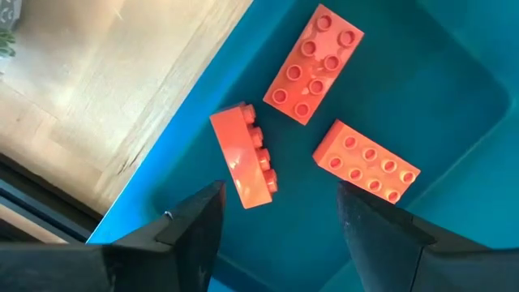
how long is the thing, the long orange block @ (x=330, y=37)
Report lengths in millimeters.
63 millimeters
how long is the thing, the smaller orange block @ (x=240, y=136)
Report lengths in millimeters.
65 millimeters
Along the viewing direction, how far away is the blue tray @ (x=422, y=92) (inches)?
7.1 inches
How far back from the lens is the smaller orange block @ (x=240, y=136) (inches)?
6.3 inches
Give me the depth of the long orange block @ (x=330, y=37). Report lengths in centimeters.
15.3 centimeters
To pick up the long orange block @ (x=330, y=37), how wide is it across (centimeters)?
3.1 centimeters
